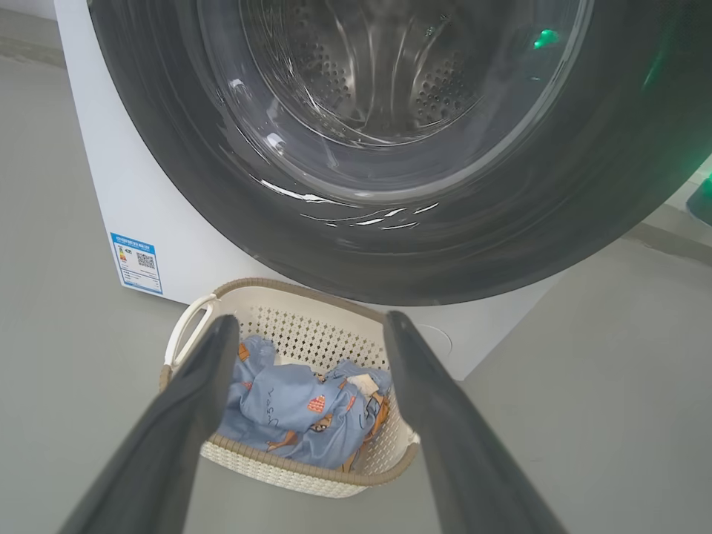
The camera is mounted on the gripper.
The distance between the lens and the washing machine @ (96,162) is 15.4 in.
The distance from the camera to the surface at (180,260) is 19.0 in.
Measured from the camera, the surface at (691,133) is 10.1 in away.
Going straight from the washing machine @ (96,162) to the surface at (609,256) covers 45.6 in.
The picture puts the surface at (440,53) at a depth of 13.0 in.
